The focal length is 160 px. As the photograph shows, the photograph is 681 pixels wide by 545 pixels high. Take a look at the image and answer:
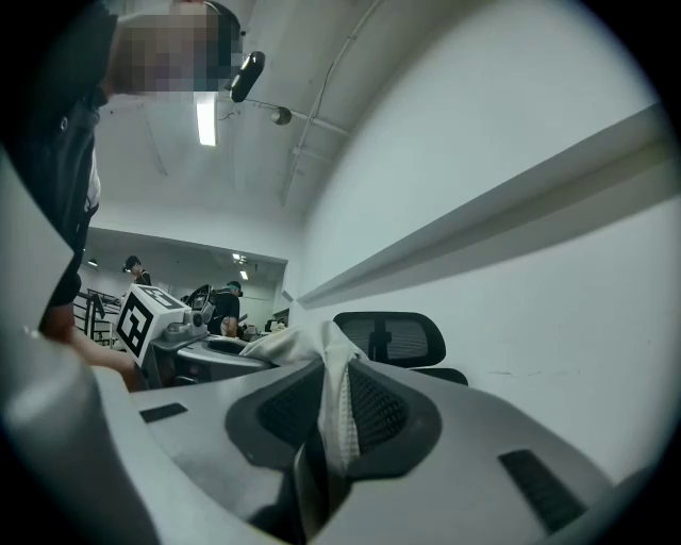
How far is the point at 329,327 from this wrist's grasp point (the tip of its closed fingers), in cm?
2.3

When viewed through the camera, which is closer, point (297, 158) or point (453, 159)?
point (453, 159)

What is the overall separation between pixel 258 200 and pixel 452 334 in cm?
327.2

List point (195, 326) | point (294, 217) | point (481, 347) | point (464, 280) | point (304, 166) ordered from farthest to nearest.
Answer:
point (294, 217)
point (304, 166)
point (464, 280)
point (481, 347)
point (195, 326)

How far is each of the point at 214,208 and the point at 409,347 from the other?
3257mm

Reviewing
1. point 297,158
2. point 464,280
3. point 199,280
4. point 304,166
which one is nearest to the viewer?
point 464,280

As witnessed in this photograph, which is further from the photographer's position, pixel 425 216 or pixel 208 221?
pixel 208 221

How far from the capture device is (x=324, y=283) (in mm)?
1402

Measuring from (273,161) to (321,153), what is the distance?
0.796 metres

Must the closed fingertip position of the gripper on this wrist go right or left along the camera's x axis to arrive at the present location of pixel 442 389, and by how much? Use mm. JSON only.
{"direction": "right", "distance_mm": 55}

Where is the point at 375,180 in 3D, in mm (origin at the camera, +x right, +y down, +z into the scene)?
(215, -580, 922)

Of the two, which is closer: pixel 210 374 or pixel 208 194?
pixel 210 374

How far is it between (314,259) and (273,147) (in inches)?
68.41

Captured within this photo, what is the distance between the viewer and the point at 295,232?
2.802m

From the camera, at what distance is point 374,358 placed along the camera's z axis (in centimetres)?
43.3

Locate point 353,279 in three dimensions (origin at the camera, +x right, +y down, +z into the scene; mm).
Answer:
(100, 57, 1255)

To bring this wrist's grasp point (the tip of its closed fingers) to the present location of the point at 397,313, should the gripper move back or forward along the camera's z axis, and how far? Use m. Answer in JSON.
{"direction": "forward", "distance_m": 0.393}

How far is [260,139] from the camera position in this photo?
1.690 metres

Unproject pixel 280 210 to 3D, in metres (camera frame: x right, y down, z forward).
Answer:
(-1.130, -1.156, 2.779)

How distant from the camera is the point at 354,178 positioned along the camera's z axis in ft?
3.927

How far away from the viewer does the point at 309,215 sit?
2.543m

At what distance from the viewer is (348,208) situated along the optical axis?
1.206m

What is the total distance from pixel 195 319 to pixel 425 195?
29.33 inches

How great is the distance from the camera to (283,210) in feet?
9.209

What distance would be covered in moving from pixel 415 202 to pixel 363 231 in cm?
39.1

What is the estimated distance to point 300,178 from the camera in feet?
7.346

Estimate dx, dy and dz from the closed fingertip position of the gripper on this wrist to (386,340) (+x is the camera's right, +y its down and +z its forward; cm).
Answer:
(14.5, 15.1, 34.6)
